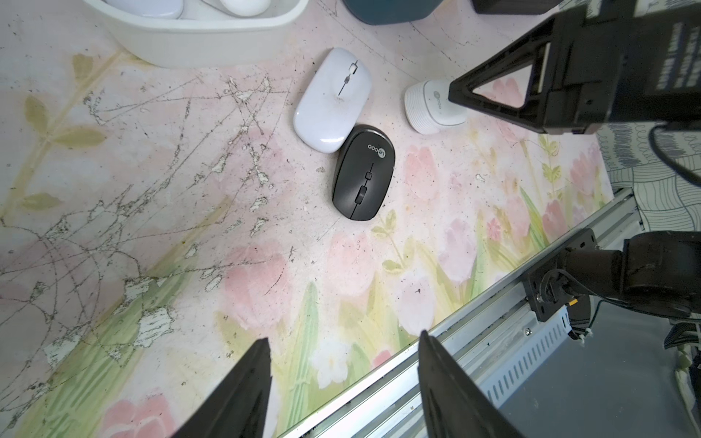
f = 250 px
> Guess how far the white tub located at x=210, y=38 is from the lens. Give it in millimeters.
182 mm
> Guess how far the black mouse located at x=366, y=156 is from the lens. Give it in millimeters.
243 mm
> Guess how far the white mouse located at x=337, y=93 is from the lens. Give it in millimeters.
242 mm
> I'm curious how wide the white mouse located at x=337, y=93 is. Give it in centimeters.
5.6 cm
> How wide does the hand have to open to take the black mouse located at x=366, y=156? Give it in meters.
0.058 m
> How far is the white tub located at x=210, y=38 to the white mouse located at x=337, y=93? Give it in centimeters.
11.0 cm
